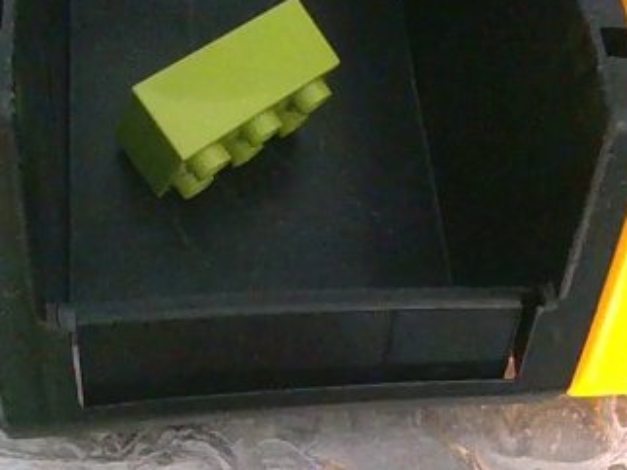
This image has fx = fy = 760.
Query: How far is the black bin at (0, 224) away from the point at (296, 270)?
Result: About 8.9 cm
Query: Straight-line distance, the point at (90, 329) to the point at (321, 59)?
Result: About 8.8 cm
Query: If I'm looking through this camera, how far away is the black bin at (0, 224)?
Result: About 12.0 cm
